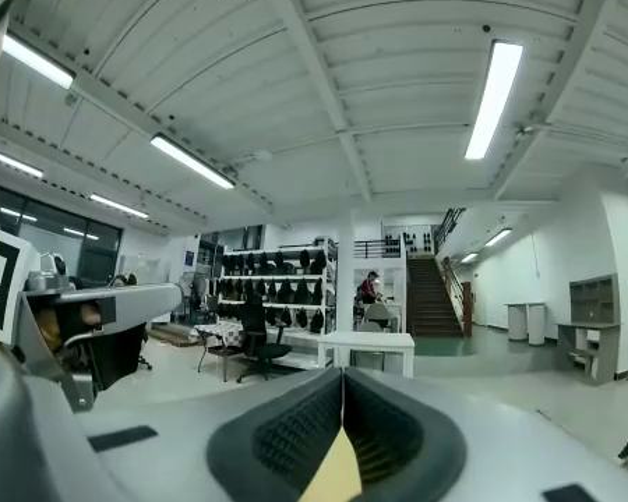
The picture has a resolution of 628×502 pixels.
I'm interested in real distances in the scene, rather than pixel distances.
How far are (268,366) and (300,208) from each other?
8.931 ft

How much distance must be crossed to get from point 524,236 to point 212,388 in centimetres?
594.1

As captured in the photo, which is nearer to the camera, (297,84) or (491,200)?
(297,84)

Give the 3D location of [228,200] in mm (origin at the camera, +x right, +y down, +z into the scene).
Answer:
(-1670, -987, 3988)

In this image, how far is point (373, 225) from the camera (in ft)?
16.75

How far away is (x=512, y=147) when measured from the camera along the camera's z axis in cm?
178.1

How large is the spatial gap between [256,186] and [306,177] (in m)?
0.90

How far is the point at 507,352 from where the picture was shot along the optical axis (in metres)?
2.27

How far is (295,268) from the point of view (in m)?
3.28

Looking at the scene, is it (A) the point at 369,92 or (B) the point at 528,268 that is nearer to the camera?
(A) the point at 369,92

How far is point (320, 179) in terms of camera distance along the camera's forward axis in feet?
10.48

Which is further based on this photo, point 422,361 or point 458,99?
point 422,361

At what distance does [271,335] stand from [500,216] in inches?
198.92

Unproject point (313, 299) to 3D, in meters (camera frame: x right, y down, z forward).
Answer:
(-0.016, 0.687, 2.966)

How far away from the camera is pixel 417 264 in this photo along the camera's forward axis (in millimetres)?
4575

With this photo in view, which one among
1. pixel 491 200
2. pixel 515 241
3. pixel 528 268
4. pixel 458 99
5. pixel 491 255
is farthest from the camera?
pixel 491 255

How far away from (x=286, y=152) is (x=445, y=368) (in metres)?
3.78

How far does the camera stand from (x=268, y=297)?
3.23 metres

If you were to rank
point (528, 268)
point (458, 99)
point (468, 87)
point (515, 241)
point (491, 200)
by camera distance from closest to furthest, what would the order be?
point (468, 87) < point (458, 99) < point (491, 200) < point (528, 268) < point (515, 241)

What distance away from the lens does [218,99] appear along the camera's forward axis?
1852 millimetres

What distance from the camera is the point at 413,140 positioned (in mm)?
2147

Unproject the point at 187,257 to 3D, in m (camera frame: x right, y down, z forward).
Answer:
(-3.245, 0.133, 5.118)

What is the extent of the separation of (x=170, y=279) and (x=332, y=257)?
438.4cm
